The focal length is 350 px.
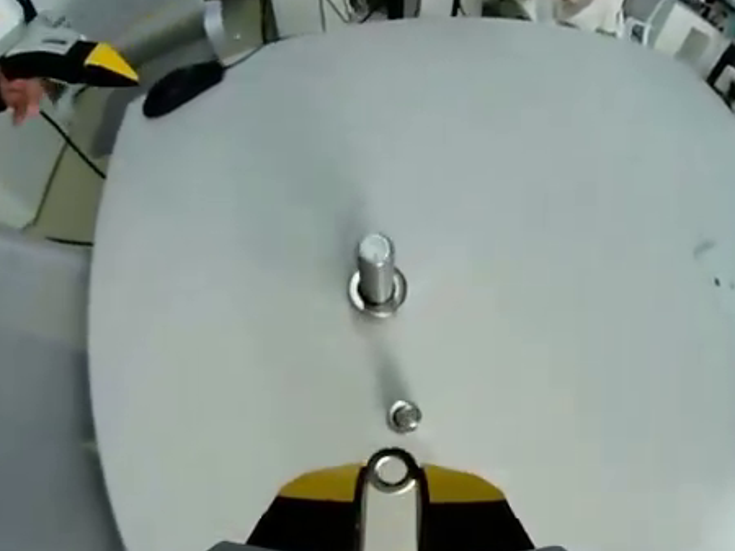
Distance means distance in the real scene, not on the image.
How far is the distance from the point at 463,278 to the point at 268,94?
11.13 inches

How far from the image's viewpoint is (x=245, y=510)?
0.171 m

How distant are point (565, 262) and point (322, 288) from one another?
0.181 m

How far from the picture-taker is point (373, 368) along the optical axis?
20.7 centimetres

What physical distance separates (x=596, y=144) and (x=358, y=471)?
1.218ft

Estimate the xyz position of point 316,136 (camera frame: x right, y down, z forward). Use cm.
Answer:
(-4.6, -12.6, 29.3)

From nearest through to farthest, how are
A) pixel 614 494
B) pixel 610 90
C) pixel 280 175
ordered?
pixel 614 494 < pixel 280 175 < pixel 610 90

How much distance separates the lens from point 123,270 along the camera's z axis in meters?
0.249

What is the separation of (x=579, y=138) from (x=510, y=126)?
0.080m

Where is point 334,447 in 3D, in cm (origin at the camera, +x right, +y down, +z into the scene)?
(-2.1, 10.1, 18.8)

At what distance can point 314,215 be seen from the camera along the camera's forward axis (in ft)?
0.841

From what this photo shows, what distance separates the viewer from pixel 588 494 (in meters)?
0.161

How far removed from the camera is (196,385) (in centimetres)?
20.7

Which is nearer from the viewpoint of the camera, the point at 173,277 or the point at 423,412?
the point at 423,412

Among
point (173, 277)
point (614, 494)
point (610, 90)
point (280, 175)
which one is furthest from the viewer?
point (610, 90)

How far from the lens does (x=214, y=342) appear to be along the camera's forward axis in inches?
8.61

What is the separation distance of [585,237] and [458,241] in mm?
111

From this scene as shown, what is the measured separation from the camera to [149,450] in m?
0.187

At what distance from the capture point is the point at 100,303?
0.780 ft

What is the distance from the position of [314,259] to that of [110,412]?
203 mm

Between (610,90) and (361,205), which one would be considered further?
(610,90)

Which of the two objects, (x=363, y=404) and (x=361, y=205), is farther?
(x=361, y=205)

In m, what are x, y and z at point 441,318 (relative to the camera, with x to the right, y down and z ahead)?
(0.048, 0.027, 0.219)
